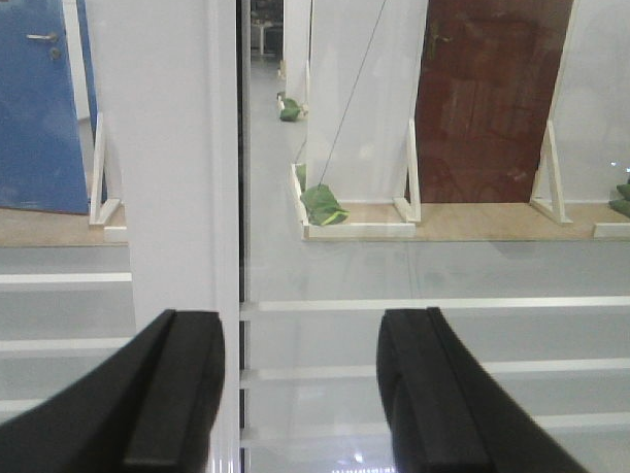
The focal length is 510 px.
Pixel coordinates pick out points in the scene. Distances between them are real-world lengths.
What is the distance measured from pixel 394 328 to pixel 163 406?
4.7cm

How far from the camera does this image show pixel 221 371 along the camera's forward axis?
11.0 cm

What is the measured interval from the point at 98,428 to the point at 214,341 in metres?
0.03

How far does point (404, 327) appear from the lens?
10.6 centimetres

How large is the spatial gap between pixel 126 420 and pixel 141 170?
12.00 inches

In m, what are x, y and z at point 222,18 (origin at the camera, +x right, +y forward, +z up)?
(-0.057, 0.307, 0.135)

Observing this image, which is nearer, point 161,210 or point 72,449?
point 72,449

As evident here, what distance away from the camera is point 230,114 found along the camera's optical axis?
338 mm

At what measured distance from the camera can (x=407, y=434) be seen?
0.09 m

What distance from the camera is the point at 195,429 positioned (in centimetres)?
8.3

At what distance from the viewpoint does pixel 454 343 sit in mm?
103

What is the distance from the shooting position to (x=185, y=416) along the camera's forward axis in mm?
82

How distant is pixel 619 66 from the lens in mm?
370

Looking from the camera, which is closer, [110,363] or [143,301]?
[110,363]

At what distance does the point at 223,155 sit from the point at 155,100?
57mm

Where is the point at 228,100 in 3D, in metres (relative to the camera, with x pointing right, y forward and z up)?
(-0.058, 0.334, 0.091)

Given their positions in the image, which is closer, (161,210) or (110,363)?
(110,363)

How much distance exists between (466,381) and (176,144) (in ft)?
0.98

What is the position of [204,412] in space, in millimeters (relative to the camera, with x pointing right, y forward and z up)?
(-20, 93, -32)

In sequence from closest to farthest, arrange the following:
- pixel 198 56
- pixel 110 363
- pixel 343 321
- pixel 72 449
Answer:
pixel 72 449 → pixel 110 363 → pixel 198 56 → pixel 343 321

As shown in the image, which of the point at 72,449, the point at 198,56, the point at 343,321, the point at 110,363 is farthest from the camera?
the point at 343,321

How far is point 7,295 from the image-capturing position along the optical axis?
1.320ft
